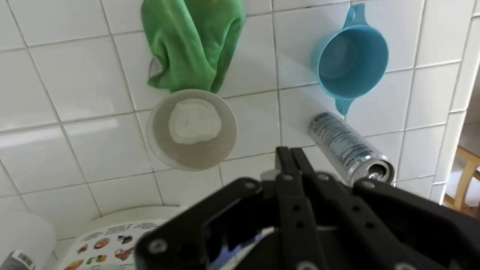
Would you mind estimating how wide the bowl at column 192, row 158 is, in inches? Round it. 5 inches.
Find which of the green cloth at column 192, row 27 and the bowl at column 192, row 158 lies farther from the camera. The bowl.
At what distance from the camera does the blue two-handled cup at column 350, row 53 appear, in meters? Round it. 0.41 meters.
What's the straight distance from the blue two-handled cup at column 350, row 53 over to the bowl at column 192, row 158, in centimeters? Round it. 29 centimeters.
